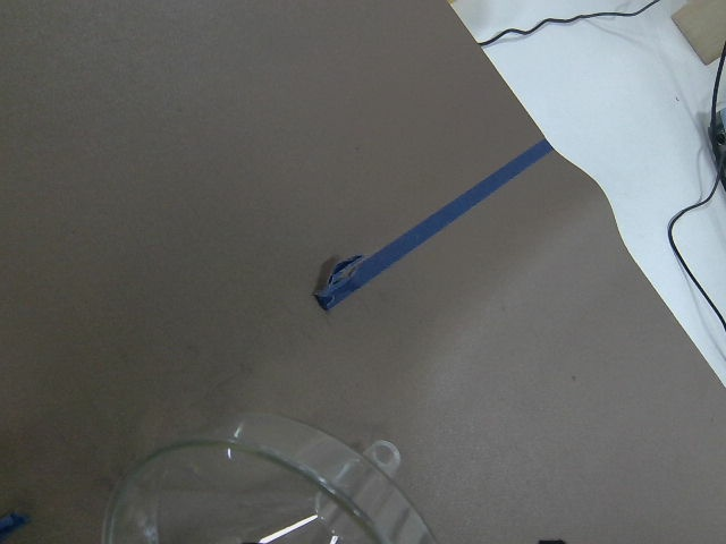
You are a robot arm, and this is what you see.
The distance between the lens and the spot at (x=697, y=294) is 0.57 m.
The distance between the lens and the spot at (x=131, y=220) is 0.22 m.
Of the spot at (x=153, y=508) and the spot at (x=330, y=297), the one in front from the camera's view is the spot at (x=153, y=508).
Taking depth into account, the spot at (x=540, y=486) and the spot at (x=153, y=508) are 0.19 m apart.
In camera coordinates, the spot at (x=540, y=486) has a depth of 0.27 m.
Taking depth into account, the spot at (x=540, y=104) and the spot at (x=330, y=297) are 0.41 m apart.
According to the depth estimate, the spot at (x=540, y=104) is 0.56 m from the camera.
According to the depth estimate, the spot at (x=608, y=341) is 0.33 m from the camera.
